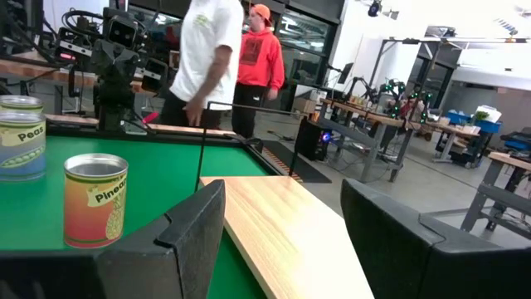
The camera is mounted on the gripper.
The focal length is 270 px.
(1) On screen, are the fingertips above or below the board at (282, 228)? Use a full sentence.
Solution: In the image, the fingertips are above the board at (282, 228).
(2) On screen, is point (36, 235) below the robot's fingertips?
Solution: Yes.
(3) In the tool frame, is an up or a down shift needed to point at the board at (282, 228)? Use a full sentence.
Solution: In the gripper's frame, the vertical direction toward the board at (282, 228) is down.
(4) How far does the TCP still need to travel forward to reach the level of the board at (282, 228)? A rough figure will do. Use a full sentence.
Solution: Counting only the direction the gripper points, the board at (282, 228) is ahead of the jaw tips by 208 mm.
